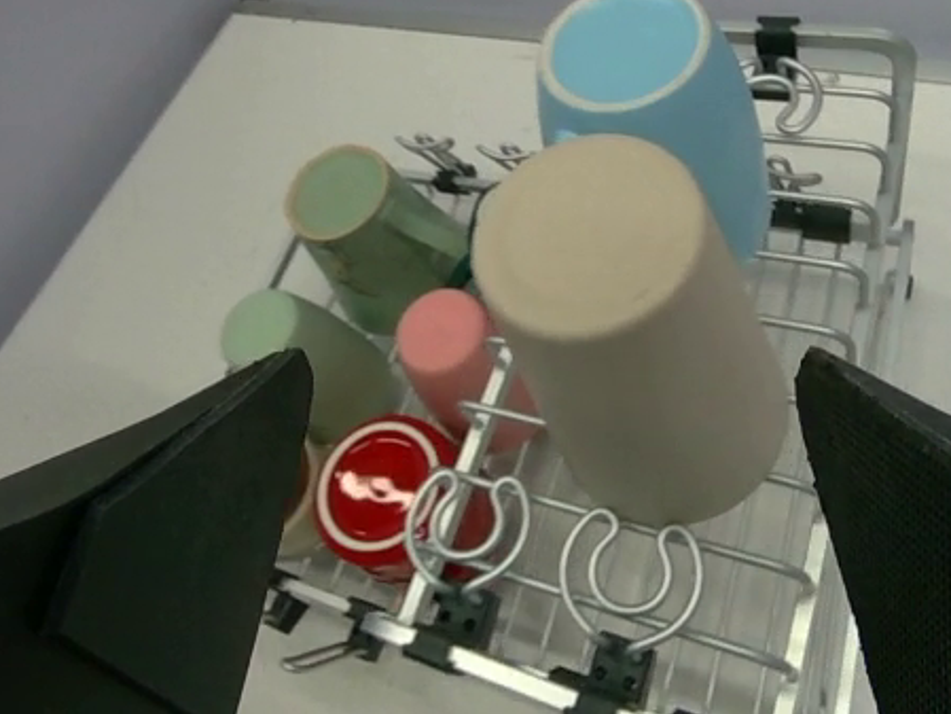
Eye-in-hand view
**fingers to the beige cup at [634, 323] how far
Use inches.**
1.8 inches in a straight line.

